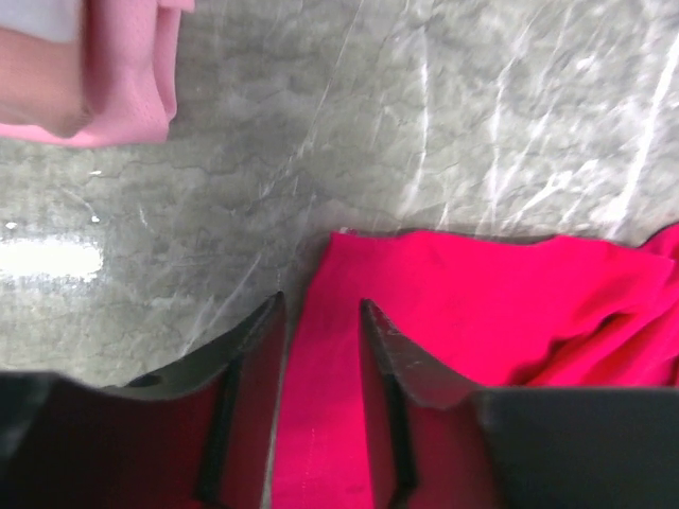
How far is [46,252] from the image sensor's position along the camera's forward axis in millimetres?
121

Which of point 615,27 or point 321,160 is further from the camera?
point 615,27

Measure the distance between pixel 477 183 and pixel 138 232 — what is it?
0.127 metres

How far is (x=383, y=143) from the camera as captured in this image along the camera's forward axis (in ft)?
0.484

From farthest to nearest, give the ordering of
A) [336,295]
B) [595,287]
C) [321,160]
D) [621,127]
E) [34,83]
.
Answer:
[595,287] → [621,127] → [336,295] → [321,160] → [34,83]

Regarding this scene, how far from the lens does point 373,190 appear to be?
0.153 meters

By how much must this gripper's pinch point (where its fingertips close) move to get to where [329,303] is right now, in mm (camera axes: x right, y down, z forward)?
(3, 0, 13)

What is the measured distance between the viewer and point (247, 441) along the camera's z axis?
9.4cm

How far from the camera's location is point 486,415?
33mm

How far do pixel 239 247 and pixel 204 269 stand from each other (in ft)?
0.046

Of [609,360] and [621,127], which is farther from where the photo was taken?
[609,360]

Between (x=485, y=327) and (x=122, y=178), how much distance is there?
0.162 meters

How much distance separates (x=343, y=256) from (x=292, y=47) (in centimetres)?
7.3

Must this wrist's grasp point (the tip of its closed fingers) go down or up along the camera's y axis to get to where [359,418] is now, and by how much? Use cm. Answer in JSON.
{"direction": "down", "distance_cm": 5.5}

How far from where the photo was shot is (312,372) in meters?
0.171

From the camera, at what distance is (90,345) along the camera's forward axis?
5.35 inches

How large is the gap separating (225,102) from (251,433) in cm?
9.3

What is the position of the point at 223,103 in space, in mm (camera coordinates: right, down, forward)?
(-35, -46, 124)

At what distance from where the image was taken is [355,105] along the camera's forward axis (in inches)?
5.48

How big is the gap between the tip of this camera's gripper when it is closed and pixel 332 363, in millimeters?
36

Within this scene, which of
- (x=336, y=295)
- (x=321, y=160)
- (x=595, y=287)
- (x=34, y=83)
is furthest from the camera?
(x=595, y=287)

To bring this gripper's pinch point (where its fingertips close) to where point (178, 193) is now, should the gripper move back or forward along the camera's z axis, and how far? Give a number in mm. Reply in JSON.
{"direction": "back", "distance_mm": 20}

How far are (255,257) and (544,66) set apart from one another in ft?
0.437

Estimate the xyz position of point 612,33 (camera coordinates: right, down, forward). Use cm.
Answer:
(11.1, -9.0, 16.6)

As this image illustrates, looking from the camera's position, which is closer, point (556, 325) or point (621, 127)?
point (621, 127)

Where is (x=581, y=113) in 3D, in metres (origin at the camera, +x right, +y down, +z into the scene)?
(0.104, -0.061, 0.175)

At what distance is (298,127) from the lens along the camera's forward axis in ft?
0.443
